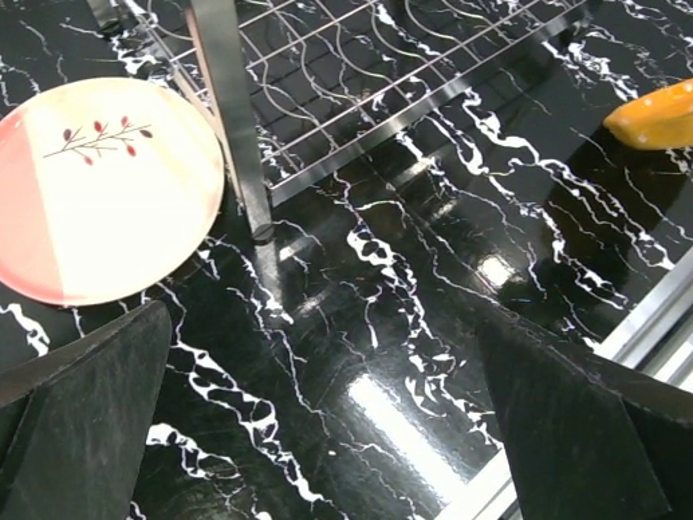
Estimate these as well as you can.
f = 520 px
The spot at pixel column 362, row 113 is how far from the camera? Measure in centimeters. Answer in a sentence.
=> Seen from the camera, the spot at pixel column 362, row 113 lies at a depth of 48.1 centimeters.
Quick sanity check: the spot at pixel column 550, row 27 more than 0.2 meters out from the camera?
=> Yep
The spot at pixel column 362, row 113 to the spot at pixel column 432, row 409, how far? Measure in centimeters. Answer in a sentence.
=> From the spot at pixel column 362, row 113 to the spot at pixel column 432, row 409 it is 26.7 centimeters.
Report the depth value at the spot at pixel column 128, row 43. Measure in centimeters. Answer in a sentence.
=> The spot at pixel column 128, row 43 has a depth from the camera of 48.9 centimeters.
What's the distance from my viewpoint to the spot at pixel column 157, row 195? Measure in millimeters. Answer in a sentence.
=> Along the camera's viewing axis, the spot at pixel column 157, row 195 is 430 millimeters out.
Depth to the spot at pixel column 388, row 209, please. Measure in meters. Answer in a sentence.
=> The spot at pixel column 388, row 209 is at a depth of 0.451 meters.
